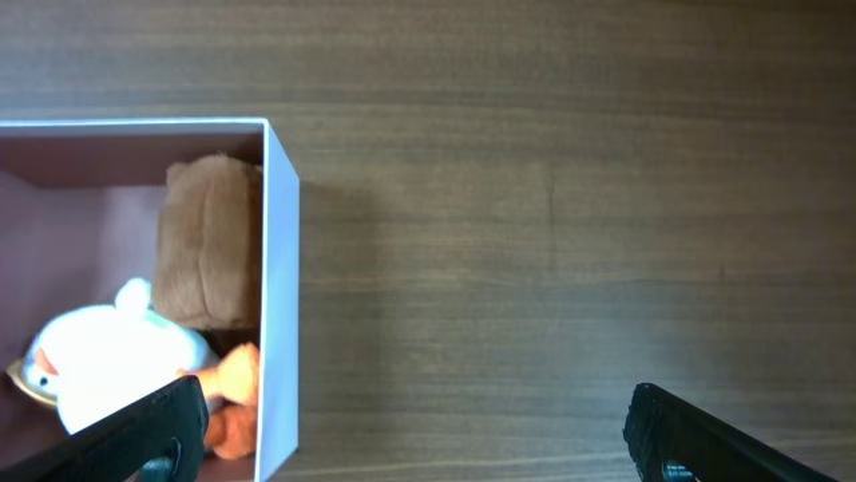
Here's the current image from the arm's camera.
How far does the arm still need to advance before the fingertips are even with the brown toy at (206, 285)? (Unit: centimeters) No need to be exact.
13 centimeters

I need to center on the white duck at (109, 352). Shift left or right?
Left

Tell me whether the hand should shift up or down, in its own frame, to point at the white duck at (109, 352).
Down

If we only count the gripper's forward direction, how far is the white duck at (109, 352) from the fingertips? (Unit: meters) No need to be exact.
0.12 meters

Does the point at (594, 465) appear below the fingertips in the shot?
Yes

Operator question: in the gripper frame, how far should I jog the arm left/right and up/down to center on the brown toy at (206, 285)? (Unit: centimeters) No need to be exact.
Left: 12 centimeters / down: 5 centimeters

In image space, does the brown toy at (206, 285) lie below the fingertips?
No

